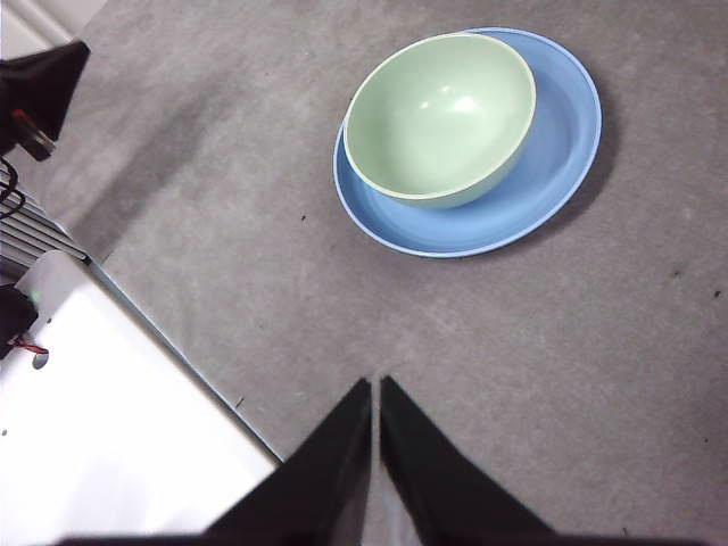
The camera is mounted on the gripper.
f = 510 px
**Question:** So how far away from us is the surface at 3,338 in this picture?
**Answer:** The camera is separated from the surface at 3,338 by 0.49 meters.

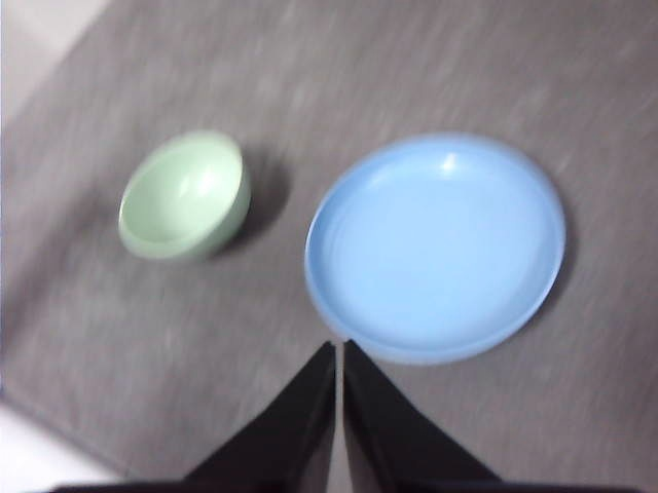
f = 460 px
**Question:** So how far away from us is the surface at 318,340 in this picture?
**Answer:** The camera is separated from the surface at 318,340 by 0.38 meters.

